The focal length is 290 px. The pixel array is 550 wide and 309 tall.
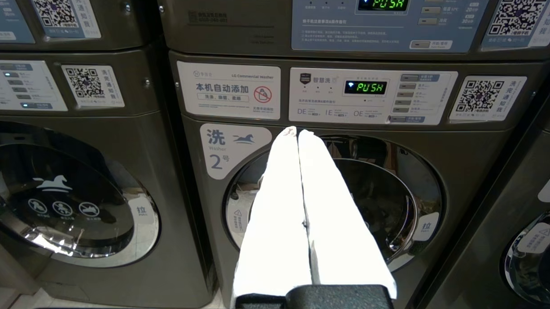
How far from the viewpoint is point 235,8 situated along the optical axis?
0.455 meters

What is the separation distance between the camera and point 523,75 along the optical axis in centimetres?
49.8

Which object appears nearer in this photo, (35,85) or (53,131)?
(35,85)

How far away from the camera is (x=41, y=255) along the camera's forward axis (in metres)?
0.970

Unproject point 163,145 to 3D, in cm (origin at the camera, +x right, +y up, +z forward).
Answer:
(-25.3, 2.1, 66.8)

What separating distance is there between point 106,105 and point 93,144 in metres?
0.118

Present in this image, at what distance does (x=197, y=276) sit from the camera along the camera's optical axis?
3.294ft

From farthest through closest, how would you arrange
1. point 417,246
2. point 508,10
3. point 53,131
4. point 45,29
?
point 417,246 → point 53,131 → point 45,29 → point 508,10

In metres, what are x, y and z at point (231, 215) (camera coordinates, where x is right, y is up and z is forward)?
(-0.111, -0.156, 0.754)

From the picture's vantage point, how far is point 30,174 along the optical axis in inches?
29.23

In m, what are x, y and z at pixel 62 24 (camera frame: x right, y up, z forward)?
(-0.361, 0.221, 0.497)

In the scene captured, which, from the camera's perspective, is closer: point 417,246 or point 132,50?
point 132,50

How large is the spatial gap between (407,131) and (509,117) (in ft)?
0.607

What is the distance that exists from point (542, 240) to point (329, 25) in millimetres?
710

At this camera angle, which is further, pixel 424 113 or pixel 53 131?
pixel 53 131

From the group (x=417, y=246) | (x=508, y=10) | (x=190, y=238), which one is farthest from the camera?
(x=190, y=238)

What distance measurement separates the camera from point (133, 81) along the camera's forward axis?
0.566 metres

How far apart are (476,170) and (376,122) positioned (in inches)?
10.53

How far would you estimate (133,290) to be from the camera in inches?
41.20

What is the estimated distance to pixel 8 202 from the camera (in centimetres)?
82.0

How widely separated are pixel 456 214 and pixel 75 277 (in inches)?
48.71

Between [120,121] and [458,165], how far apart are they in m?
0.711

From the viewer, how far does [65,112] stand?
23.52 inches
